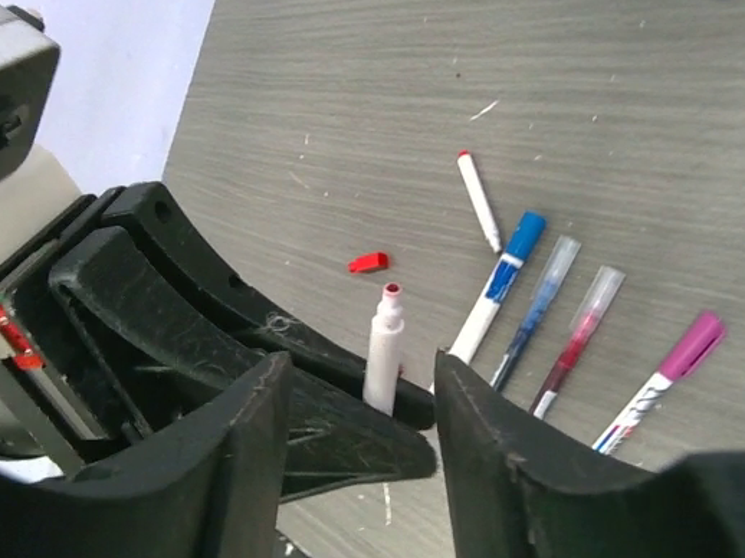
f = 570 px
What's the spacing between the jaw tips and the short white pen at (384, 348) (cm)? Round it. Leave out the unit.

2

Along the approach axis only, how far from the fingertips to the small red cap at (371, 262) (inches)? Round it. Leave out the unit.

9

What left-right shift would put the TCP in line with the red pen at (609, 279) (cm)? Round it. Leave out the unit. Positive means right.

15

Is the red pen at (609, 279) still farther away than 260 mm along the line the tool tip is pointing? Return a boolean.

False

